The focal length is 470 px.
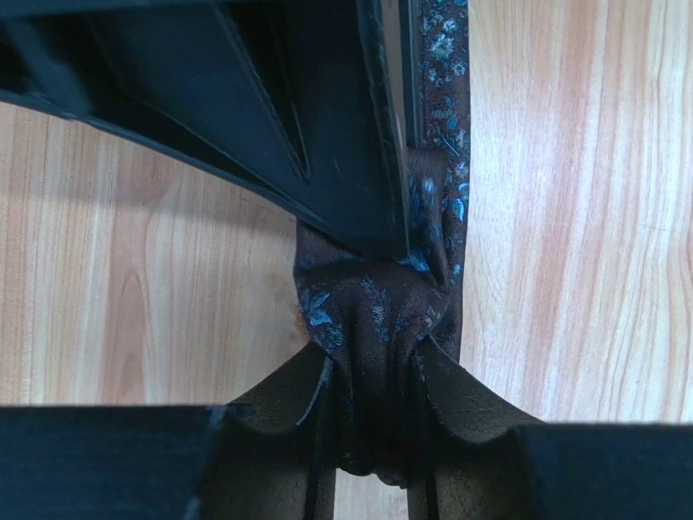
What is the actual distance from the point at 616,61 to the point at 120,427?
0.567 feet

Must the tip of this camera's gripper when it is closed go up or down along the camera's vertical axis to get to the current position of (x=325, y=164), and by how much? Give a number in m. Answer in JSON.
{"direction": "up", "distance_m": 0.041}

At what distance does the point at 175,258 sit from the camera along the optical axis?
161 mm

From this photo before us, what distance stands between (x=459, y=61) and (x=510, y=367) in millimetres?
100

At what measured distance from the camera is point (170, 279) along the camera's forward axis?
6.36 inches

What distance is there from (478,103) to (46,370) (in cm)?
17.2

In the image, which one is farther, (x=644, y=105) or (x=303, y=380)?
(x=644, y=105)

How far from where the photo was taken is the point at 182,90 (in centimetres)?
9.1

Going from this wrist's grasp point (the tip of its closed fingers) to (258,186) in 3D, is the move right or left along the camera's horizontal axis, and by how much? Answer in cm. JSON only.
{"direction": "left", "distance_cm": 2.8}

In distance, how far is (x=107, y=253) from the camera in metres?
0.163

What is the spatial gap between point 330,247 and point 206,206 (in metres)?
0.060

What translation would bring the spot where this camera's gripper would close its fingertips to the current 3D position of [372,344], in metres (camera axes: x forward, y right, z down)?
(-0.038, -0.003, 0.000)

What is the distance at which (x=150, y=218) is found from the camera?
16.2 cm

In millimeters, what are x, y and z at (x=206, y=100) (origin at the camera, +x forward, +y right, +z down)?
(92, -27, -31)

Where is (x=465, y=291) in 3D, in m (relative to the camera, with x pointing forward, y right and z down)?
(0.154, 0.040, 0.010)

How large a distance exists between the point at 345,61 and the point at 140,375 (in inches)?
5.12

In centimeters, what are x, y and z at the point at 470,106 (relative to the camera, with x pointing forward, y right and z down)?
(15.2, 4.1, -5.0)

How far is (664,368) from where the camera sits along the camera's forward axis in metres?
0.149

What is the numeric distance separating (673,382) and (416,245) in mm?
105

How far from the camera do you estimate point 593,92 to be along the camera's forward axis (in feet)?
0.488

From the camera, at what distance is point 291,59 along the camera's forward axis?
8.4 cm

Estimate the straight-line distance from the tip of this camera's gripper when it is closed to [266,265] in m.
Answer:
0.042

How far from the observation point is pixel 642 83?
147 mm

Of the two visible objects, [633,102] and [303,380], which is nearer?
[303,380]
